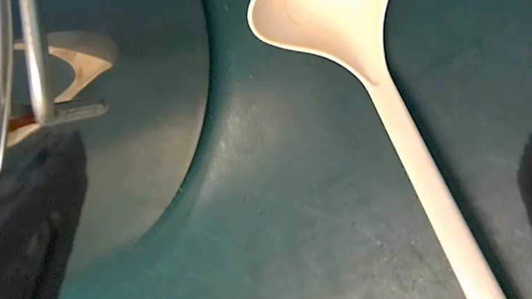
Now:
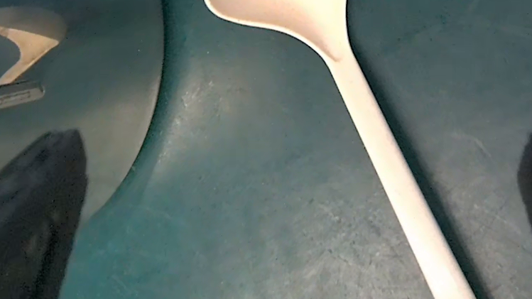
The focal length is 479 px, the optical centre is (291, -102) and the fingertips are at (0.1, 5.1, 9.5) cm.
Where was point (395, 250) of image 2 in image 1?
[437, 276]
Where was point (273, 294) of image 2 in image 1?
out of view
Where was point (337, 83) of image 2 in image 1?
[376, 106]
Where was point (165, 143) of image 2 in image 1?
[210, 166]
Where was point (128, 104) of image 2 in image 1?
[176, 126]
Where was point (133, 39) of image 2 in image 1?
[180, 63]
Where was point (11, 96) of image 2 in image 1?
[79, 110]
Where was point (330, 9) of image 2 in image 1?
[368, 34]
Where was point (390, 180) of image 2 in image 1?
[430, 202]
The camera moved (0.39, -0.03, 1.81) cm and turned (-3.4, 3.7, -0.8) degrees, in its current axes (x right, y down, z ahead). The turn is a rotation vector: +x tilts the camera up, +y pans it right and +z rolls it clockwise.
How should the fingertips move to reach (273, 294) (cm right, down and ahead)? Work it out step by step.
In image 1: out of view, so can't triangulate
Depth by eye ≈ 27.7 cm
Right of the camera ≈ -1.1 cm
Down from the camera ≈ 21.4 cm
Offset = (right, down, depth) - fingertips = (-1.1, 21.4, 27.7) - (0.1, 5.1, 9.5) = (-1.2, 16.3, 18.2) cm
Between the fingers? no
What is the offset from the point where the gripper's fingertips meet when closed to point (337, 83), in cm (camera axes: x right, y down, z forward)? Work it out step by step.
In image 1: (376, 106)
Lens distortion: small, but non-square pixels can throw off triangulation
Depth by eye ≈ 27.4 cm
Right of the camera ≈ 2.6 cm
Down from the camera ≈ 9.9 cm
Offset = (right, down, depth) - fingertips = (2.6, 9.9, 27.4) - (0.1, 5.1, 9.5) = (2.5, 4.8, 17.9) cm
Between the fingers? no
